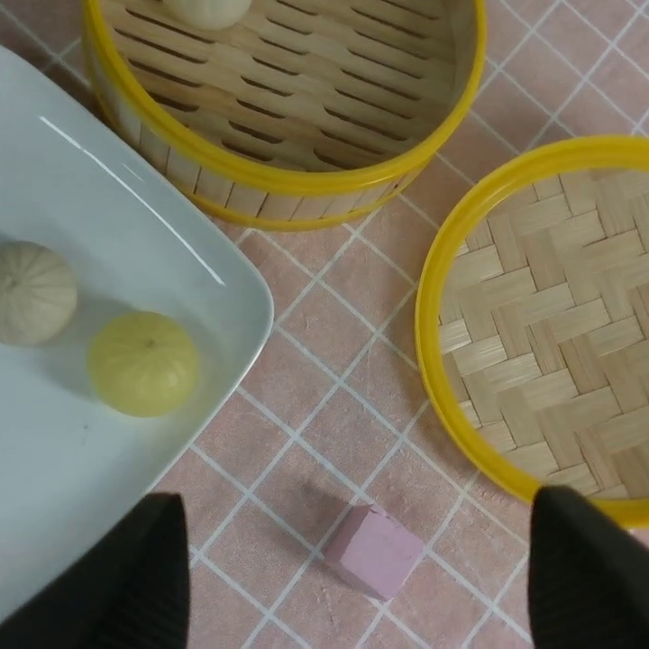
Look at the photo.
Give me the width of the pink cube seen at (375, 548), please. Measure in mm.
43 millimeters
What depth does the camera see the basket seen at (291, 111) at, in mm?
470 millimeters
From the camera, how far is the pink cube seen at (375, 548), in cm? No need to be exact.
42 centimeters
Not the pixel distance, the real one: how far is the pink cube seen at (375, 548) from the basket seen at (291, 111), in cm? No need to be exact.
25 centimeters
